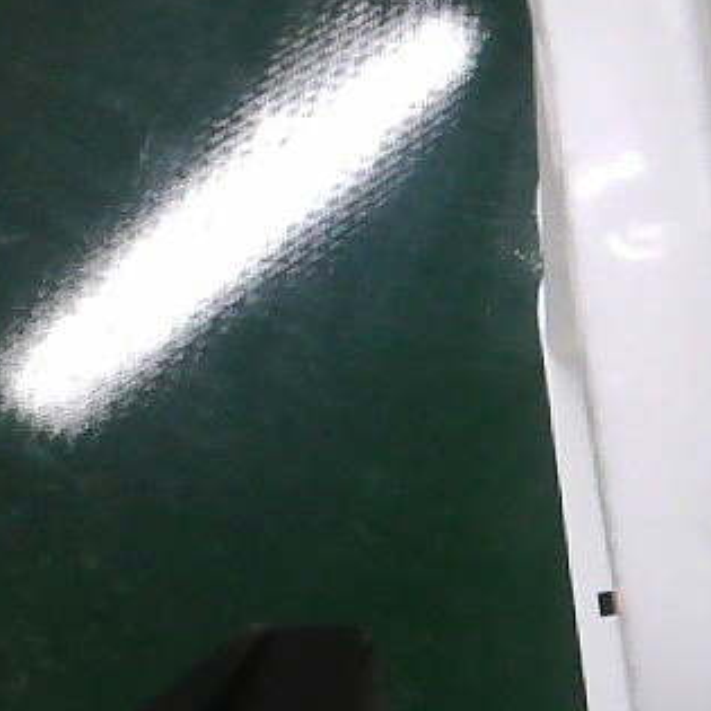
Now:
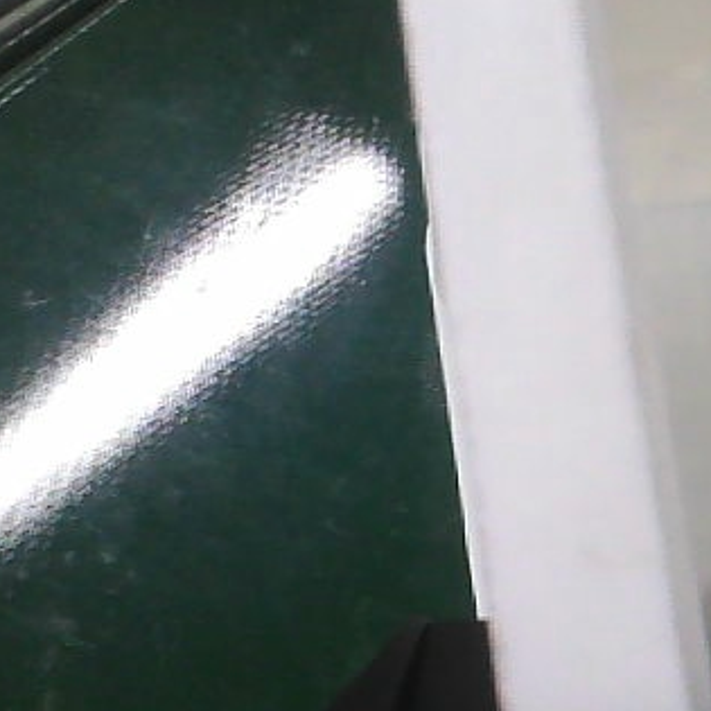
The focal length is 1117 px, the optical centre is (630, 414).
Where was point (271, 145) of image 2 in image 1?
[298, 41]
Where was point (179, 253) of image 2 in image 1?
[182, 179]
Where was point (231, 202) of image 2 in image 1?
[247, 113]
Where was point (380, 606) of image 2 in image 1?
[419, 633]
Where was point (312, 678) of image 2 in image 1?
out of view
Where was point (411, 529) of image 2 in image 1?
[460, 538]
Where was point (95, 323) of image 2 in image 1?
[80, 267]
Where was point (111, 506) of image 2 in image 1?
[97, 499]
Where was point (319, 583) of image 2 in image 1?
[346, 603]
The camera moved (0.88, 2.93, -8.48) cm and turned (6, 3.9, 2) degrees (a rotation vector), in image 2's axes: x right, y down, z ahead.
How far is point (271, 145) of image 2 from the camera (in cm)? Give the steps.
Same point in image 1: (298, 41)
Lens distortion: small
Without the rotation = (298, 41) rotated by (-6, -3.9, -2) degrees = (213, 173)
Disparity in x = 213 - 271 = -58 px
Pixels from centre = 213 - 630 = -417 px
Depth = (focal length * move right - pixels from centre * move ahead) / disparity = (1117 * 0.88 - (-417) * (-8.48)) / (-58) = (982.96 - 3536.16) / (-58) = -2553.2 / (-58) = 44.0 cm
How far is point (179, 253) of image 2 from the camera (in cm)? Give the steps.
Same point in image 1: (182, 179)
Lens distortion: small
Without the rotation = (182, 179) rotated by (-6, -3.9, -2) degrees = (93, 311)
Disparity in x = 93 - 179 = -86 px
Pixels from centre = 93 - 630 = -537 px
Depth = (focal length * move right - pixels from centre * move ahead) / disparity = (1117 * 0.88 - (-537) * (-8.48)) / (-86) = (982.96 - 4553.76) / (-86) = -3570.8 / (-86) = 41.5 cm
